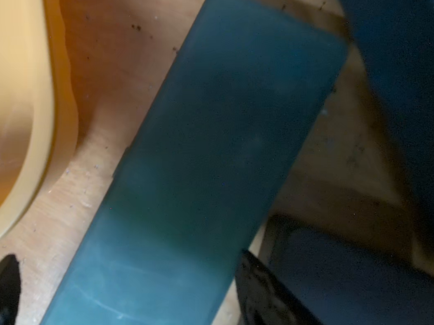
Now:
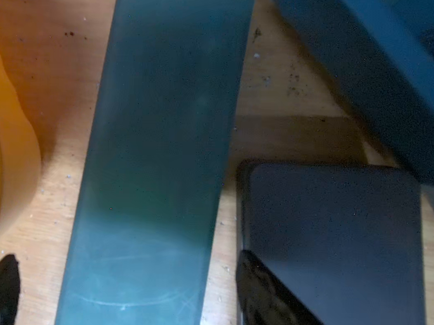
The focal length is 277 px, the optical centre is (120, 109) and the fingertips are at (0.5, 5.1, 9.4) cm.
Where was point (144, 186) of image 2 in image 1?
[175, 208]
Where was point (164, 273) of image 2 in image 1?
[169, 299]
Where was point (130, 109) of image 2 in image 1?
[182, 127]
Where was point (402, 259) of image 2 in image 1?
out of view
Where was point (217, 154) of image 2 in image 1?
[261, 204]
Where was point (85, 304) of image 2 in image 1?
[83, 298]
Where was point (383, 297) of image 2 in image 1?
out of view
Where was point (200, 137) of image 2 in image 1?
[248, 180]
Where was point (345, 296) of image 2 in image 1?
out of view
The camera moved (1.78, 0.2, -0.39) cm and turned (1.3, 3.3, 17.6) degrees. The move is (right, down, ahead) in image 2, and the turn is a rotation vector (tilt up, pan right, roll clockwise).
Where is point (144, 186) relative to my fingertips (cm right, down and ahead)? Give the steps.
In image 1: (175, 208)
Lens distortion: small
Corrected for the turn = (175, 208) rotated by (-1.3, -3.3, -17.6) degrees = (187, 195)
Shift in x = 187 − 144 = 43 px
Pixels from centre = 187 − 120 = 67 px
Depth = (focal length × move right − pixels from centre × move ahead) / shift = (277 × 1.78 − 67 × (-0.39)) / 43 = (493.06 − (-26.13)) / 43 = 519.19 / 43 = 12.1 cm
Right of the camera ≈ 1.0 cm
Down from the camera ≈ 3.1 cm
Offset = (right, down, depth) − fingertips = (1.0, 3.1, 12.1) − (0.5, 5.1, 9.4) = (0.5, -2.0, 2.7) cm
Between the fingers? no
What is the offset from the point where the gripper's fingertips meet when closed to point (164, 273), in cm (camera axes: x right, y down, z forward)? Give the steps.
In image 1: (169, 299)
Lens distortion: small
Corrected for the turn = (169, 299) rotated by (-1.3, -3.3, -17.6) degrees = (209, 284)
Shift in x = 209 − 164 = 45 px
Pixels from centre = 209 − 120 = 89 px
Depth = (focal length × move right − pixels from centre × move ahead) / shift = (277 × 1.78 − 89 × (-0.39)) / 45 = (493.06 − (-34.71)) / 45 = 527.77 / 45 = 11.7 cm
Right of the camera ≈ 1.8 cm
Down from the camera ≈ 6.5 cm
Offset = (right, down, depth) − fingertips = (1.8, 6.5, 11.7) − (0.5, 5.1, 9.4) = (1.3, 1.4, 2.3) cm
Between the fingers? no
